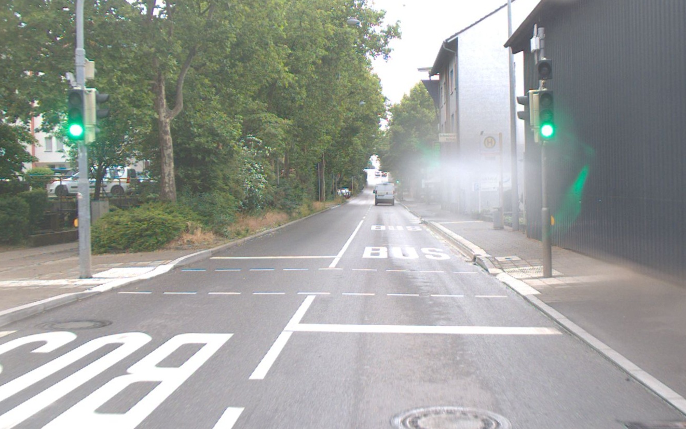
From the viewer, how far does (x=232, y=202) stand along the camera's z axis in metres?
27.9

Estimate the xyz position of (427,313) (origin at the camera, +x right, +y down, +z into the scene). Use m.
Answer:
(1.10, 1.23, 10.88)

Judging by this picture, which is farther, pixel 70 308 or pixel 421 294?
pixel 421 294

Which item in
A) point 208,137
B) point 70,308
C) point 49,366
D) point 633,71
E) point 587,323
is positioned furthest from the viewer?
point 208,137

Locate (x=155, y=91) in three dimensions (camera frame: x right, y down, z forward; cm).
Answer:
(-535, -337, 2445)

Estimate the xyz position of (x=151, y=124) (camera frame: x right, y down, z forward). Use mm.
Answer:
(-5522, -2493, 24727)

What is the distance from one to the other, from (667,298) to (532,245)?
33.2 feet

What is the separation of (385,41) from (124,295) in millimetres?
37126

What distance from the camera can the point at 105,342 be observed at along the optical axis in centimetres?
896

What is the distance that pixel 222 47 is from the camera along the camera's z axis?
25.9 m

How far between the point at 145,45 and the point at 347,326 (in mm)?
16845

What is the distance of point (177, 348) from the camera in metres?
8.62

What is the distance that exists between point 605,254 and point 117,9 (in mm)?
13331

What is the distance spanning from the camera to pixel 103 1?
2169cm

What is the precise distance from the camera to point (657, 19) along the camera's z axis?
43.4 feet

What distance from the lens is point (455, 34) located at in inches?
1948

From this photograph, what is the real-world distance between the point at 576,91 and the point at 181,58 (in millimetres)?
13016

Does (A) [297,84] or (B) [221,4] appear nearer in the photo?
(B) [221,4]

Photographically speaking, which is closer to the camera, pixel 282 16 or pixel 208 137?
pixel 208 137

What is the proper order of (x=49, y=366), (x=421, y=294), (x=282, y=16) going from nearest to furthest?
(x=49, y=366)
(x=421, y=294)
(x=282, y=16)

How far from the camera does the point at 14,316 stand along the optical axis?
33.6 feet

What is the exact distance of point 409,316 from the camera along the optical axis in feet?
35.2

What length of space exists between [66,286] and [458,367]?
8417 mm
